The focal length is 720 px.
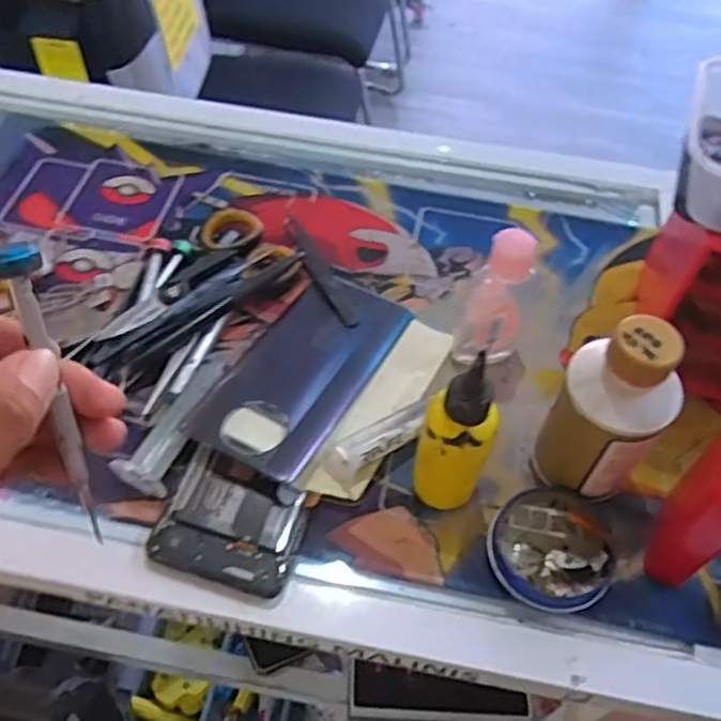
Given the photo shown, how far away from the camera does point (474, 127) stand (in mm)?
2151

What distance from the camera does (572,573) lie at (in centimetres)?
38.5

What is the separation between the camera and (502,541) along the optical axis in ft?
1.253

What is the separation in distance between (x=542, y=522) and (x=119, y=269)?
0.314 meters

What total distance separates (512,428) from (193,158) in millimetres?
316

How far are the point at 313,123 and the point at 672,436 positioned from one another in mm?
381

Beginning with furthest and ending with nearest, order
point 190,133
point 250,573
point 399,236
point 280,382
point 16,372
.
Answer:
point 190,133
point 399,236
point 280,382
point 250,573
point 16,372

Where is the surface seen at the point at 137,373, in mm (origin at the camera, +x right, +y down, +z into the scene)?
(-133, 8, 432)

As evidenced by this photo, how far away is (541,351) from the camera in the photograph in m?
0.465

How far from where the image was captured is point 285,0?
1906 mm

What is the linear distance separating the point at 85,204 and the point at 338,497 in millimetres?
293

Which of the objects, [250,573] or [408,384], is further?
[408,384]

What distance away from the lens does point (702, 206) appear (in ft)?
1.157

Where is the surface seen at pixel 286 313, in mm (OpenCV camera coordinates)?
(-48, -30, 468)

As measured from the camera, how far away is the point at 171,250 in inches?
18.89

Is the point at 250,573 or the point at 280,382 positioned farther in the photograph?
the point at 280,382

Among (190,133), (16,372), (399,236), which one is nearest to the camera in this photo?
(16,372)

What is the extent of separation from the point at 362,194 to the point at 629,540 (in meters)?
0.303

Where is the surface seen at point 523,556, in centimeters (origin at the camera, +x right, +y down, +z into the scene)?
(8.7, 10.5, 38.5)

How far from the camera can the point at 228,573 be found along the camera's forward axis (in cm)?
37.0

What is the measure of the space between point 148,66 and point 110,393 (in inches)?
28.11

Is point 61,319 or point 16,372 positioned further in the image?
point 61,319

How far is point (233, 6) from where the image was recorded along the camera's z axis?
1.972 meters
